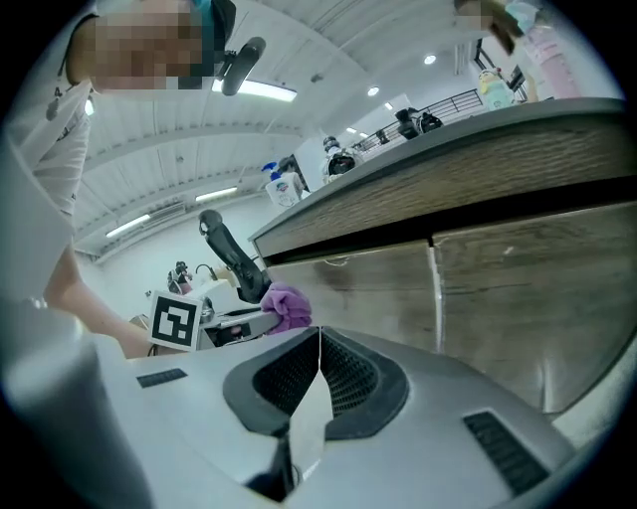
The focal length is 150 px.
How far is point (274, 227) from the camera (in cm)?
29.4
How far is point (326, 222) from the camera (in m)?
0.202
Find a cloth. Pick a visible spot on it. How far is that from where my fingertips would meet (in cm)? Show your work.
Where the fingertips would meet: at (310, 324), depth ≈ 10.7 cm
Cloth: at (290, 305), depth ≈ 23.0 cm
Forward = object depth − fingertip depth = 23.0 − 10.7 = 12.3 cm
Right of the fingertips ≈ -4.0 cm
Down from the fingertips ≈ 3.0 cm
Distance = √(forward² + right² + down²) = √(12.3² + (-4.0)² + 3.0²) = 13.3 cm
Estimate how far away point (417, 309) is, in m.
0.170
